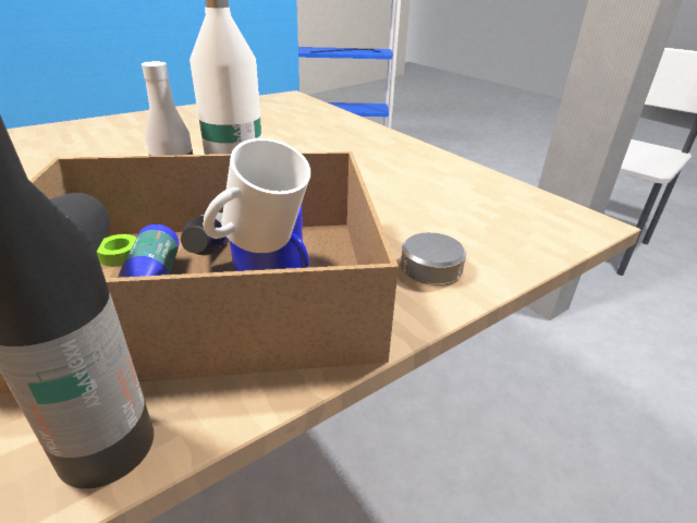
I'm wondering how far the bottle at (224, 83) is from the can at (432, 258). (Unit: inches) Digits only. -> 14.1
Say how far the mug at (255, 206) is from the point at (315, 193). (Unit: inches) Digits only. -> 10.0
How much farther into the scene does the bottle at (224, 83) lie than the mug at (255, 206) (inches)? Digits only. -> 6.7
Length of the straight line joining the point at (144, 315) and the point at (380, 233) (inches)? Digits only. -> 9.2
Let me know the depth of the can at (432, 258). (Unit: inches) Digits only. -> 22.9
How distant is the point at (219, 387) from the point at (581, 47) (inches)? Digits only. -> 56.0
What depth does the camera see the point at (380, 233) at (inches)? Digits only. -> 18.2
